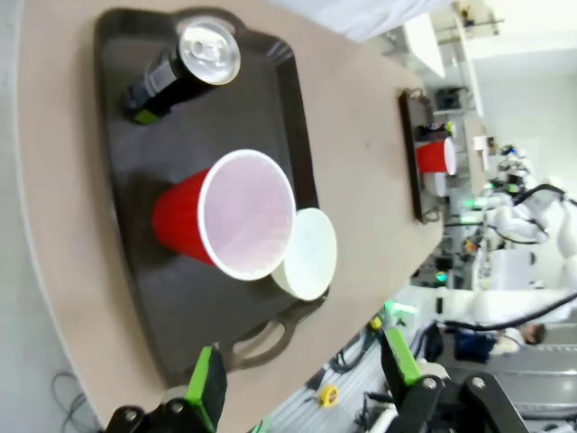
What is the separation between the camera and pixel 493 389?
7.4cm

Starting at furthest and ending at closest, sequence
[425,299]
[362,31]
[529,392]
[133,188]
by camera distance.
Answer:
[529,392], [425,299], [362,31], [133,188]

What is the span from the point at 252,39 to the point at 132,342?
1.324ft

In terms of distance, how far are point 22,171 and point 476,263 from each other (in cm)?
314.2

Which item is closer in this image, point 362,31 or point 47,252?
point 47,252

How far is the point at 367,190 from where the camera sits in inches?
25.64

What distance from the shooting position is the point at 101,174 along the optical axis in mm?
264

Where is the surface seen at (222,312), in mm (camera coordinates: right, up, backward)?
(-70, -105, -373)

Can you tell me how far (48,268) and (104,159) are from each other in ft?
0.357

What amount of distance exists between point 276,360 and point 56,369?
744mm

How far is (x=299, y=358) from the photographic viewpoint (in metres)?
0.486

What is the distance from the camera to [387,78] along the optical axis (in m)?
0.775

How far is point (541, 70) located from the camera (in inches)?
116.87

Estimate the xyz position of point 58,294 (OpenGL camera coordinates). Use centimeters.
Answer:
(-19.0, -6.0, -22.9)

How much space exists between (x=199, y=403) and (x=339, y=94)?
0.592 meters

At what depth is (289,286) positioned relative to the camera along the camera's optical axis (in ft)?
1.277

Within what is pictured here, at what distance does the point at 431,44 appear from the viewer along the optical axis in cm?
128.7

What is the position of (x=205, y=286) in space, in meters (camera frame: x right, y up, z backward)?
(-0.086, -0.070, -0.355)

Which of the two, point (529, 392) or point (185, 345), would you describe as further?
point (529, 392)

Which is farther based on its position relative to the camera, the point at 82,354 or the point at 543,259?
the point at 543,259

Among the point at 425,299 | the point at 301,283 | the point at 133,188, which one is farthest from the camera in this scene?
the point at 425,299

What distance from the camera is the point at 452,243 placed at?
233.4cm

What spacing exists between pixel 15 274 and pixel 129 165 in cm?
71.0
